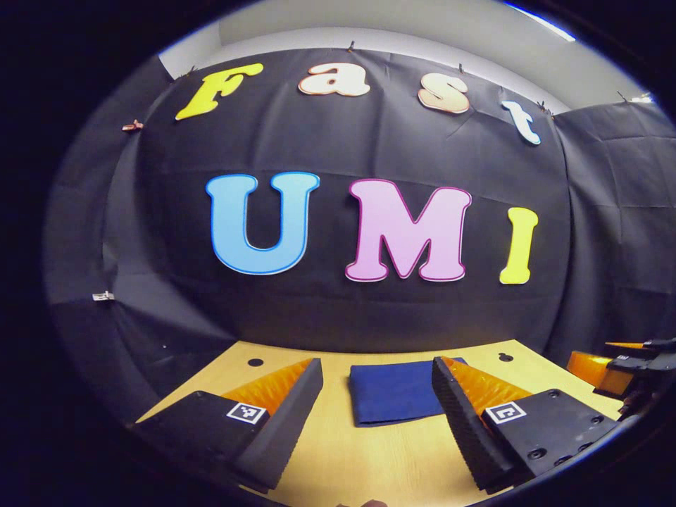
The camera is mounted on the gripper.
Relative to the camera, the point at <366, 173> sits at a depth of 59.1 cm.
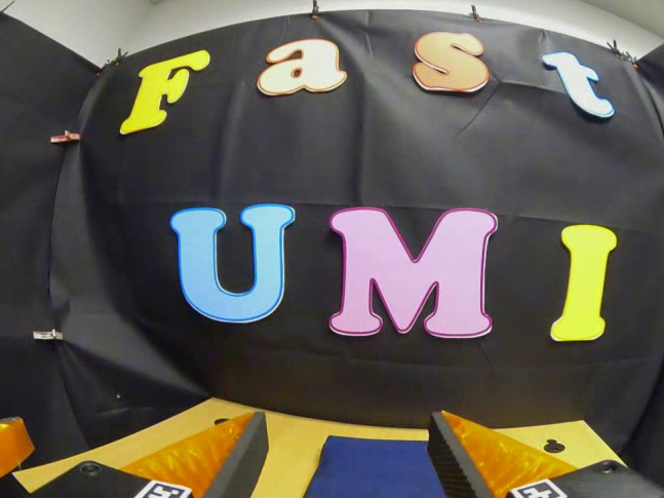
Relative to the camera, the point at <176, 350> sits at a depth of 80.6 cm.
